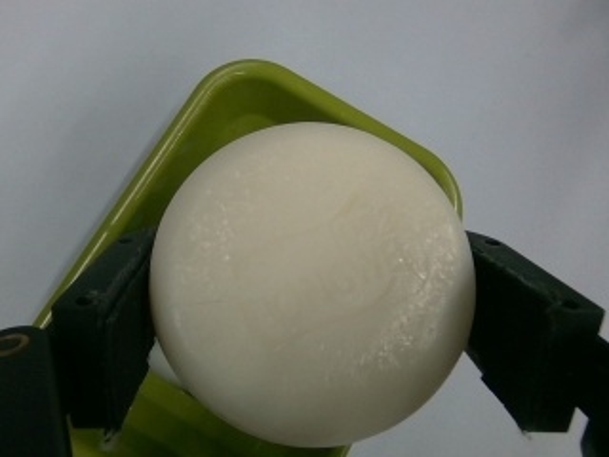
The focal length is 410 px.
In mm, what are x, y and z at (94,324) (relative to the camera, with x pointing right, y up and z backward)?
(-33, -15, -62)

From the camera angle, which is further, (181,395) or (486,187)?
(486,187)

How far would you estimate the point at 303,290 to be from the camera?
0.241ft

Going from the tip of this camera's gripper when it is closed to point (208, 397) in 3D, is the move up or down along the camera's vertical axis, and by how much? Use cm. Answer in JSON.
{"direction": "down", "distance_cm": 2.2}

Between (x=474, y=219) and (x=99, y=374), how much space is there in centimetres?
15.4

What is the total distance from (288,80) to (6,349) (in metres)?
0.12

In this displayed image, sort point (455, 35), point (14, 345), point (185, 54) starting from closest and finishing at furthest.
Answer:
point (14, 345) < point (185, 54) < point (455, 35)

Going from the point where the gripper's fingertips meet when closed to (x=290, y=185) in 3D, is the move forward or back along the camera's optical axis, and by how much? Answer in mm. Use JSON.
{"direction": "back", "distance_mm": 36}

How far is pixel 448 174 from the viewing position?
0.14m

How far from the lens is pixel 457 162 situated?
0.590 ft

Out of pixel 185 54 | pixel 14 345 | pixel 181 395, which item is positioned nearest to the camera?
pixel 14 345

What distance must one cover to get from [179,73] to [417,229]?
0.433 feet

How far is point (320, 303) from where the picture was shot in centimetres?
7.3

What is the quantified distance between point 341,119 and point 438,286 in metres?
0.08

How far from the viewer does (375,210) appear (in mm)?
78

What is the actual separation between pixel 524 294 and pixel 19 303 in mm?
157

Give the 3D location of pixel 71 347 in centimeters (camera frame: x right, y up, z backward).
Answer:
(-3.8, -1.9, -6.3)

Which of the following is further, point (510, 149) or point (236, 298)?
point (510, 149)

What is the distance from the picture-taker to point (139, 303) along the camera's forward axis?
7.7cm

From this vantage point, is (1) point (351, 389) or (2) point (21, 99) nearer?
(1) point (351, 389)

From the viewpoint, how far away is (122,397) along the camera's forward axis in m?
0.07

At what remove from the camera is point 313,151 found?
0.08 m

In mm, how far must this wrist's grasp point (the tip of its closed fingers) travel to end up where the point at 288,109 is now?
63

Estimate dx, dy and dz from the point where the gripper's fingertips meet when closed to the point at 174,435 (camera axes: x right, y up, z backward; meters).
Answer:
(-0.043, -0.062, -0.021)

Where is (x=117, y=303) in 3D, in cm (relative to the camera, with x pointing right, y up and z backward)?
(-3.2, -1.3, -6.7)

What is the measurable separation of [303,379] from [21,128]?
153mm

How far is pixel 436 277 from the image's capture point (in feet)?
0.26
